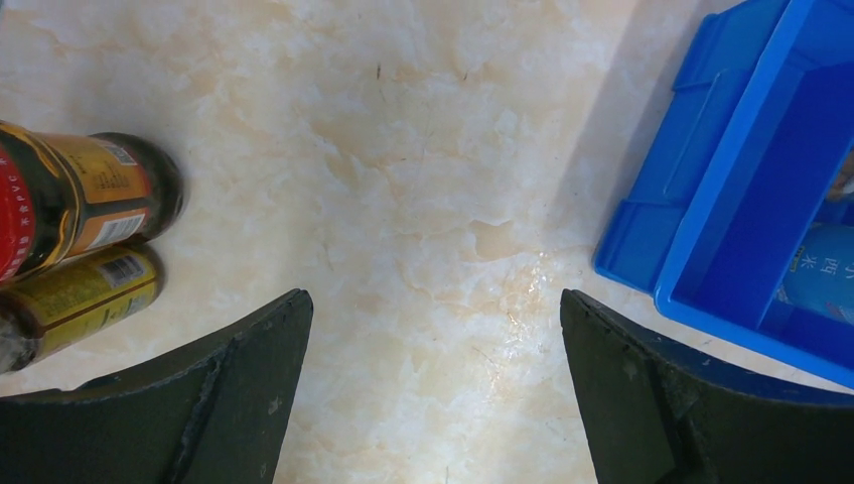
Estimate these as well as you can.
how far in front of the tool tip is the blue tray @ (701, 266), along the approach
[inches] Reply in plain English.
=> It's 4.4 inches.
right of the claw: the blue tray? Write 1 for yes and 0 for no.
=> 1
